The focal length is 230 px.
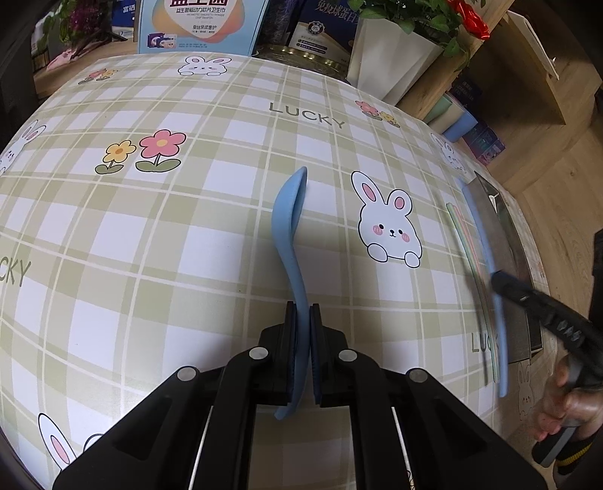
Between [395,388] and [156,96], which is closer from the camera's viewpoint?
[395,388]

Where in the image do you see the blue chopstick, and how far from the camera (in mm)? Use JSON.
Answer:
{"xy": [489, 263], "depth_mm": 237}

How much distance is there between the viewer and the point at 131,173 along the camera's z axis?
132 millimetres

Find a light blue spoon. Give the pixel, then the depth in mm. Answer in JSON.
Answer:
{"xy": [288, 222], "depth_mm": 127}

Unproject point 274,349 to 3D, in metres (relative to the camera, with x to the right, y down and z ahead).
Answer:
(-0.010, 0.038, 0.084)

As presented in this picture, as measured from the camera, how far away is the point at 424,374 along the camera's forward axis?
0.063 meters

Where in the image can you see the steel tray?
[505,241]

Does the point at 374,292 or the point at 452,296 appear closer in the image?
the point at 374,292

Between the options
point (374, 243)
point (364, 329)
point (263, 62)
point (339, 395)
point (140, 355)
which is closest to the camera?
point (339, 395)

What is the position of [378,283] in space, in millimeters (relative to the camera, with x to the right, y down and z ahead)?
(56, 24, 160)

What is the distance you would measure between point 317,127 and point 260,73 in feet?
0.479

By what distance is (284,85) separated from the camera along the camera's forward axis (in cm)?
25.7

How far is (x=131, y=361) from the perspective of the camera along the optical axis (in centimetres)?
8.7

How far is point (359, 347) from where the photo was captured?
0.439ft

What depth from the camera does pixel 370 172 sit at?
0.218 meters

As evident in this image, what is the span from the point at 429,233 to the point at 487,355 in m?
0.153

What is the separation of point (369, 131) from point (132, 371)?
334 mm

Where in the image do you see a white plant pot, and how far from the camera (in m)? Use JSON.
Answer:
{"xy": [392, 64], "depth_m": 0.294}

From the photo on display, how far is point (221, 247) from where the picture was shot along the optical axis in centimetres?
13.4

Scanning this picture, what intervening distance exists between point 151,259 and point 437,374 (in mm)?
218

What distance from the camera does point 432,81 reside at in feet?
1.025
